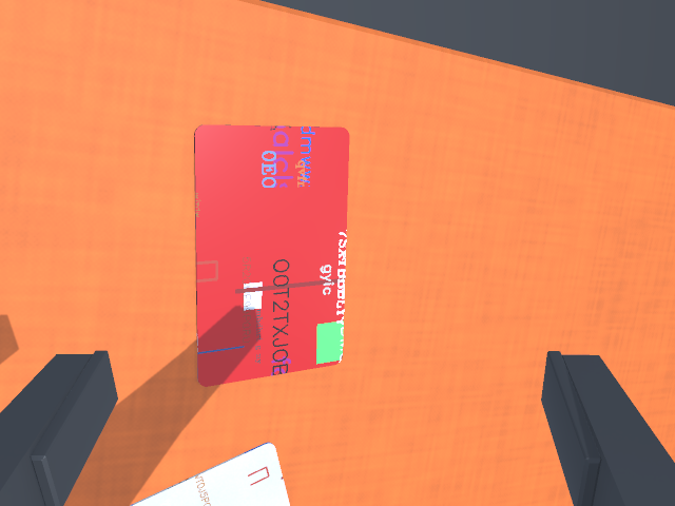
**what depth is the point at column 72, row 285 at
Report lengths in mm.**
Estimated at 212 mm.

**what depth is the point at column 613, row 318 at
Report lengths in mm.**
Estimated at 328 mm.

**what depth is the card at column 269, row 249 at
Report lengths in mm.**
Estimated at 238 mm.

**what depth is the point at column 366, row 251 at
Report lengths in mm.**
Estimated at 257 mm.

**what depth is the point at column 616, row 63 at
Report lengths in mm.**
Estimated at 1554 mm.

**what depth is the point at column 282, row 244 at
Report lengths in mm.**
Estimated at 240 mm.

